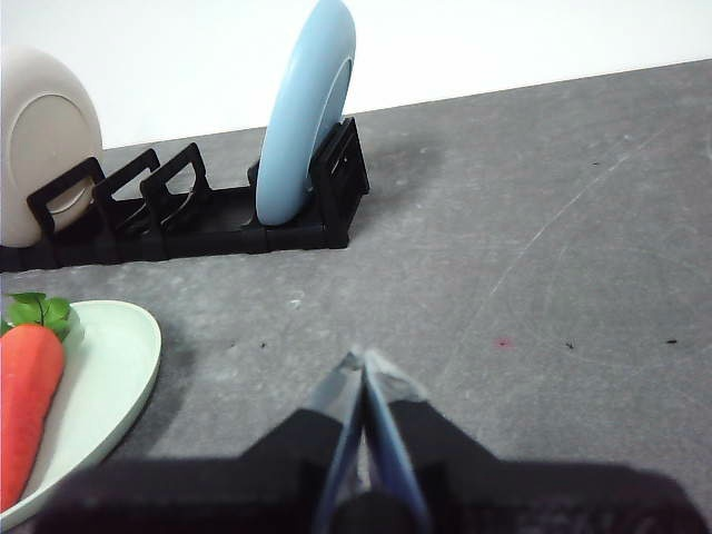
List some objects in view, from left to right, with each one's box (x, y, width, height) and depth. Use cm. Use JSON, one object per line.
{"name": "orange toy carrot", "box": [0, 293, 70, 218], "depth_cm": 33.2}
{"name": "light green plate", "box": [0, 300, 161, 231], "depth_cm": 34.3}
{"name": "black dish rack", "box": [0, 118, 369, 153], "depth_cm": 48.7}
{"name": "blue plate", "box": [256, 0, 100, 225], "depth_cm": 35.7}

